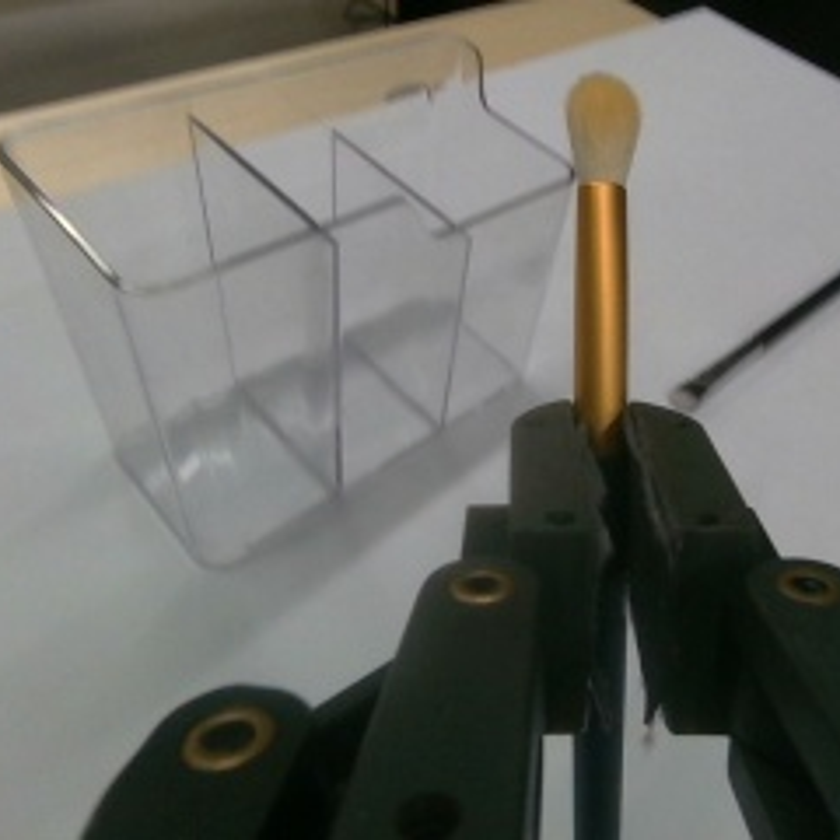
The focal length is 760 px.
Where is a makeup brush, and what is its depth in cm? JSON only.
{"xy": [603, 404], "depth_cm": 8.7}
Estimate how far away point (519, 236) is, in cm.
20.7
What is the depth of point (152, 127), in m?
0.17
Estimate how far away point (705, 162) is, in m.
0.41
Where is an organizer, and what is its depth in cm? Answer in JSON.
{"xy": [295, 302], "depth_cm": 16.1}
